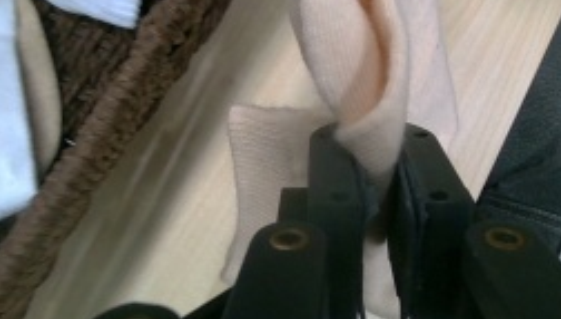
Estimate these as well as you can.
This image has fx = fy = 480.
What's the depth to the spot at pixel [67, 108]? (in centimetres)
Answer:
21.6 centimetres
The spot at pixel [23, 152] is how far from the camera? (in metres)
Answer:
0.193 metres
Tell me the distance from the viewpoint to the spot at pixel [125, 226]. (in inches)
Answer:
8.9 inches
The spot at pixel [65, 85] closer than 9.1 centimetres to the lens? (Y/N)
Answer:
N
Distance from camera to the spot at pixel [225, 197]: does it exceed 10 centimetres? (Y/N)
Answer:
Y
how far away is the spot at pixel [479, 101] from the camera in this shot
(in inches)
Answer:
10.4 inches
